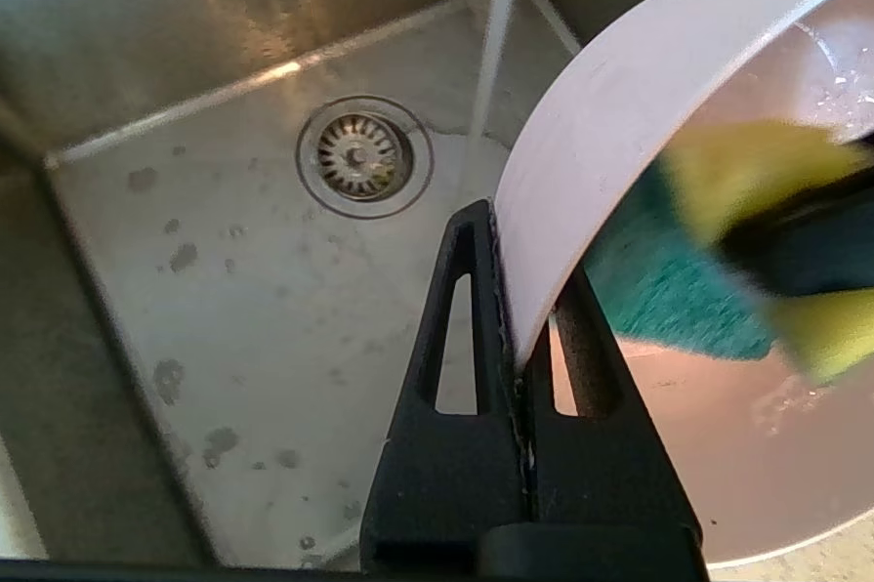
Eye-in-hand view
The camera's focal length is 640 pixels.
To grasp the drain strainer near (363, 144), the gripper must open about 117 mm.
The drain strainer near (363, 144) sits 561 mm from the camera.
